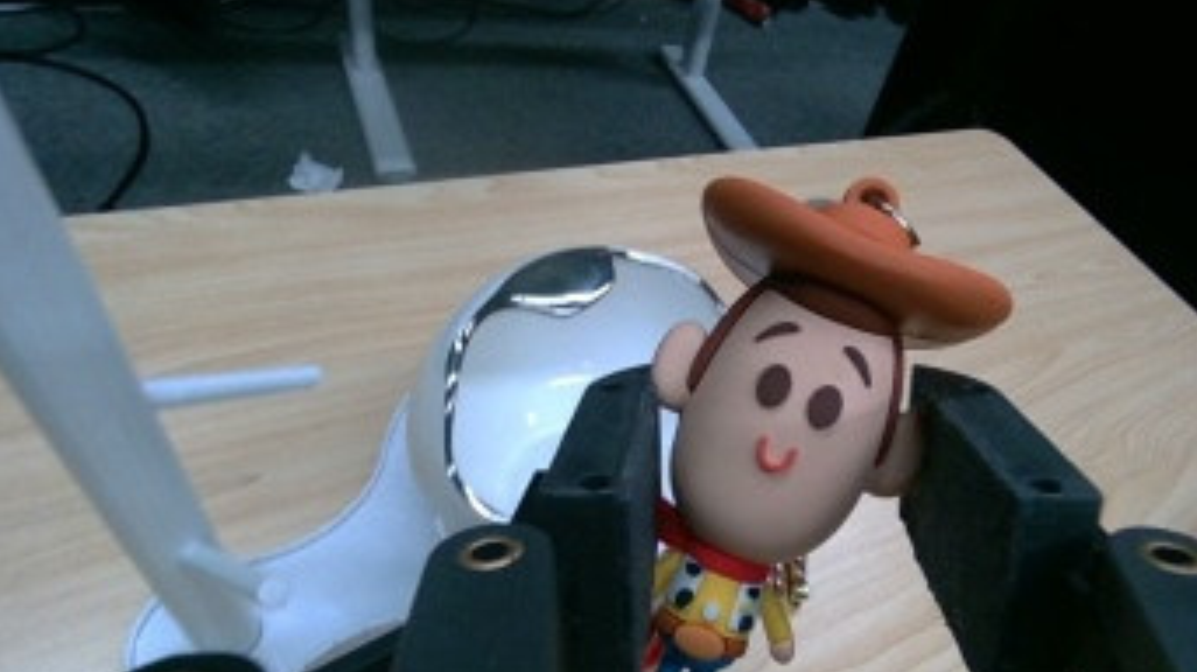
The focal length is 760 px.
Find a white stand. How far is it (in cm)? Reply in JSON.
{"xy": [477, 425], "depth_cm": 30.9}
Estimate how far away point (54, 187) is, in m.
1.215
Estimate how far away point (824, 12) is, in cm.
241.1
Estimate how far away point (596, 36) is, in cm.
192.9
